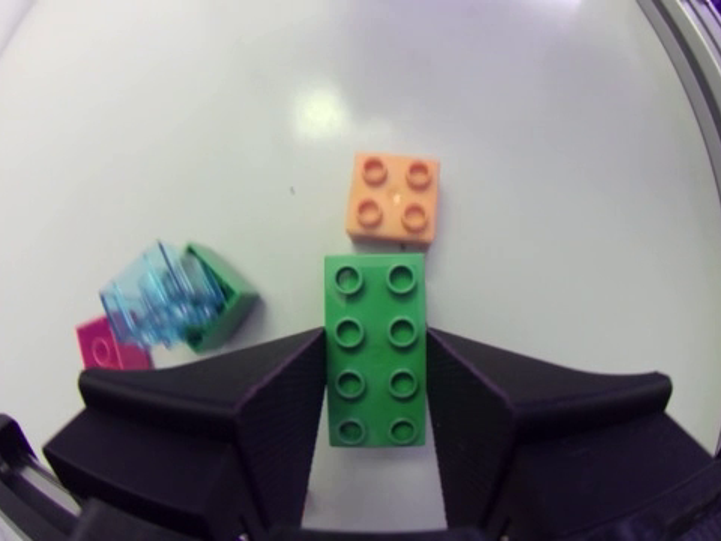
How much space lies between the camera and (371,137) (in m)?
0.140

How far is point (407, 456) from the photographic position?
0.126 metres

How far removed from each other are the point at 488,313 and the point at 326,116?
0.362ft

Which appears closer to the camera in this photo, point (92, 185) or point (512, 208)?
point (512, 208)

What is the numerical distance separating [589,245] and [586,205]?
0.74 inches

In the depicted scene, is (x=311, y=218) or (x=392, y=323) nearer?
(x=392, y=323)

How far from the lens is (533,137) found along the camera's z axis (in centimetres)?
13.3

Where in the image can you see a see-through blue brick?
(155, 293)

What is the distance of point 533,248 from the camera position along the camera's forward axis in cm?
12.9

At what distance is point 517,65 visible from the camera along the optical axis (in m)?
0.137

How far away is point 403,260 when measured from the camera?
112mm

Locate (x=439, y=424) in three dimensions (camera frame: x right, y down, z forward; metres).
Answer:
(0.021, 0.043, 0.087)

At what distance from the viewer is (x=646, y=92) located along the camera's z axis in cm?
12.7

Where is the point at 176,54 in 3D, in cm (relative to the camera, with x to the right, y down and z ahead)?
(-11.7, -13.0, 15.8)

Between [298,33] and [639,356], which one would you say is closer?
[639,356]

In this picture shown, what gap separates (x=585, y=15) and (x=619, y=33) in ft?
0.091

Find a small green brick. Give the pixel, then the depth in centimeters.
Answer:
[223,301], 11.6 centimeters

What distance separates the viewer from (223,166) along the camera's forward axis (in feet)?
0.478

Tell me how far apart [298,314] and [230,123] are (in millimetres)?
98
